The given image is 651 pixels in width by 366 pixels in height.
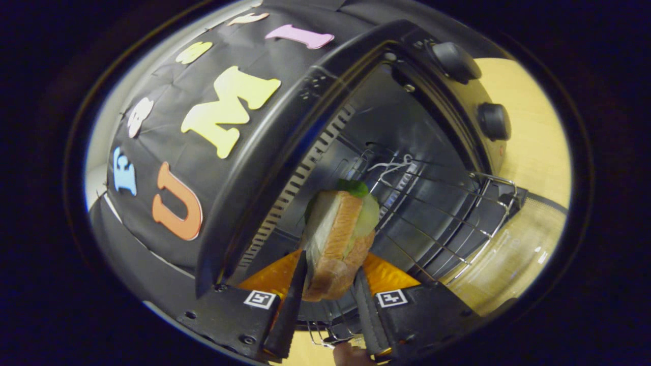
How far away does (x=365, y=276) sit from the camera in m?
0.09

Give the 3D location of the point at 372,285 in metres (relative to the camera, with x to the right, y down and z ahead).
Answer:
(0.025, 0.065, 0.081)

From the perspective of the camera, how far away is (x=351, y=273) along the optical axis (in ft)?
0.31

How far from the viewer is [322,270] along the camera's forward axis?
0.09m

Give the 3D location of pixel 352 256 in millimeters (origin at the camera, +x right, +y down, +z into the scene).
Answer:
(14, 47, 94)

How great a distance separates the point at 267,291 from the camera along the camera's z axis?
74 millimetres

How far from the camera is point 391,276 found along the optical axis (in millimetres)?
88

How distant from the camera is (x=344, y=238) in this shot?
9.2cm

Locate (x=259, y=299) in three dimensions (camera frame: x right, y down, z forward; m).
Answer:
(-0.034, 0.061, 0.058)

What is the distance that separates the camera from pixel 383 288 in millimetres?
77

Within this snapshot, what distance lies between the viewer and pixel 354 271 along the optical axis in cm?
9.5

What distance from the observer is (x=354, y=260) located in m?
0.09
